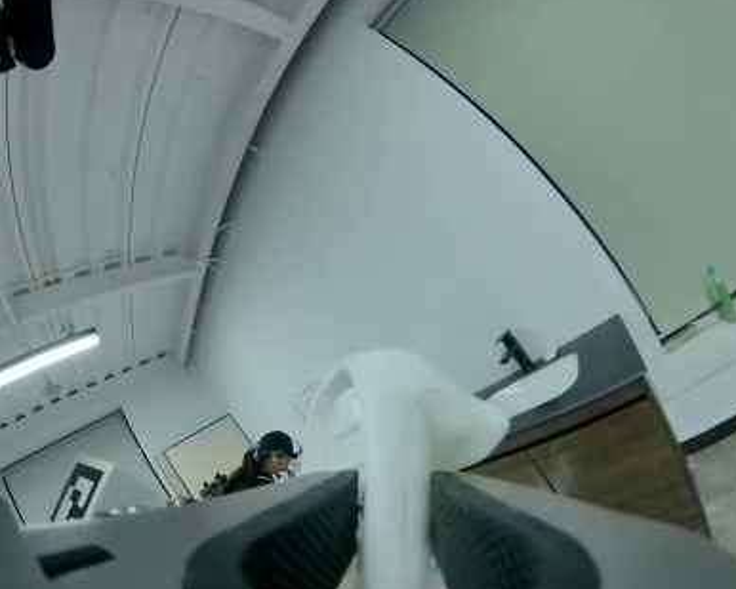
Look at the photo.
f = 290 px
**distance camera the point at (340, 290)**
Roughly 156.0 centimetres

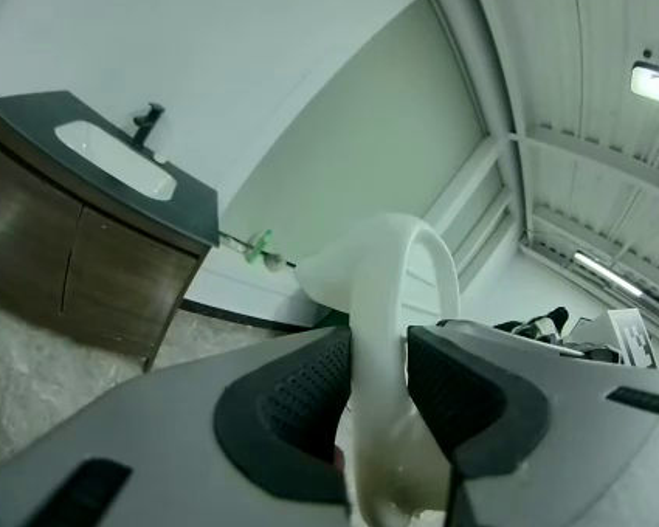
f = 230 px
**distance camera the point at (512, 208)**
Roughly 282.1 centimetres

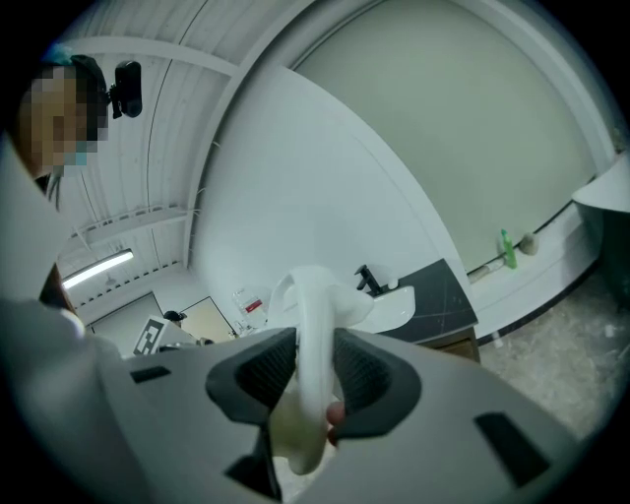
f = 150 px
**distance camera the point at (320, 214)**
Roughly 88.7 centimetres

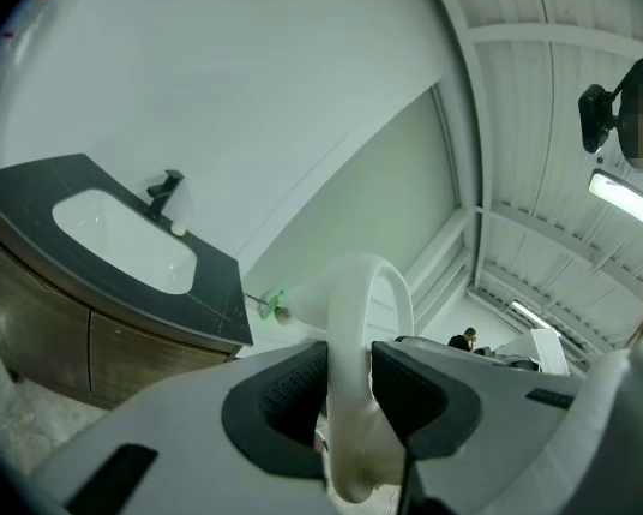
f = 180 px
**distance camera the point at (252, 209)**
Roughly 74.6 centimetres

